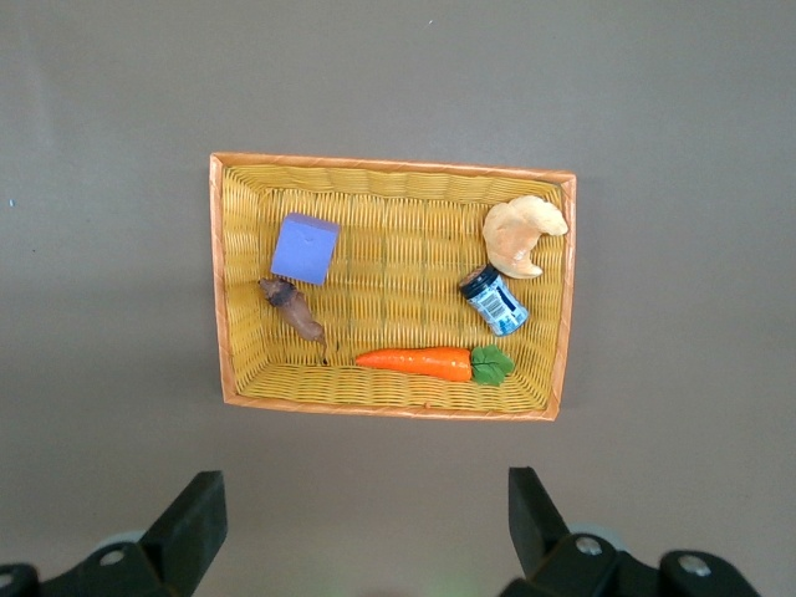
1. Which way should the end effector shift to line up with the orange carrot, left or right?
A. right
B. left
A
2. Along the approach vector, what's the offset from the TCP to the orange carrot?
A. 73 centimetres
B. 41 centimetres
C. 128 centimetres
B
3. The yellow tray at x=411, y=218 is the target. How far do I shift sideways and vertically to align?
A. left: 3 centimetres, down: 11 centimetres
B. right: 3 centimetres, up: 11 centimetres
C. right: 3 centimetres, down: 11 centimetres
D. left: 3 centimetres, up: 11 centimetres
B
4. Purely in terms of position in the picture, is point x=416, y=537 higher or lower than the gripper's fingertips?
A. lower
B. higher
A
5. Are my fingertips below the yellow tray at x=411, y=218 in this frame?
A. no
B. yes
B
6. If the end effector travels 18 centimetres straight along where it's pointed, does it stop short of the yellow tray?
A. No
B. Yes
B
